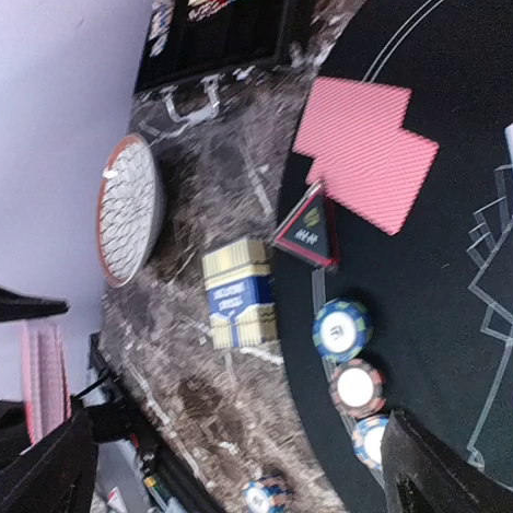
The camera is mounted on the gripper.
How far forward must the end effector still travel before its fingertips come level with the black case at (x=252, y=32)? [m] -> 0.311 m or so.
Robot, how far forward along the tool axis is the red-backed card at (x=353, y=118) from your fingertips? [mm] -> It's 204 mm.
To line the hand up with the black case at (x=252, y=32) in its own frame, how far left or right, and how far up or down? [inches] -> In the gripper's frame, pointing the fingers straight at the black case at (x=252, y=32) calls for a shift of 0.5 in right and 5.5 in up.
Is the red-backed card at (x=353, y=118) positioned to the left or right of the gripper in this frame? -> My answer: right.
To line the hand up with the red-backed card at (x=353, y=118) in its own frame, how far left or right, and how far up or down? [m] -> The in-plane displacement from the gripper axis to the red-backed card at (x=353, y=118) amounts to 0.082 m right and 0.066 m up.
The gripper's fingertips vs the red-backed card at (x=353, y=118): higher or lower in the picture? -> In the picture, the gripper's fingertips appear lower than the red-backed card at (x=353, y=118).
